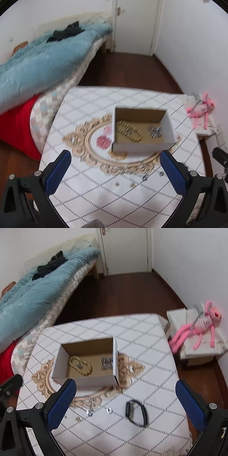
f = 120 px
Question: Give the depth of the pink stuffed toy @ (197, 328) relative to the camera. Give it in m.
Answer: around 0.66 meters

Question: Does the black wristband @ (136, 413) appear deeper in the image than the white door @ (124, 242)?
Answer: nope

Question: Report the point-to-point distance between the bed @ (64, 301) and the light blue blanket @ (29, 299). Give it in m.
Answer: around 0.29 meters

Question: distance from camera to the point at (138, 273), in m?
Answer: around 2.01 meters

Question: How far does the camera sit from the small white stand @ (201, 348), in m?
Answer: around 0.60 meters

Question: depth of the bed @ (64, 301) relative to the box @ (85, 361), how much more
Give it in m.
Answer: around 0.41 meters

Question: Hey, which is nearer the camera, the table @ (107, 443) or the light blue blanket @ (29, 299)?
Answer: the table

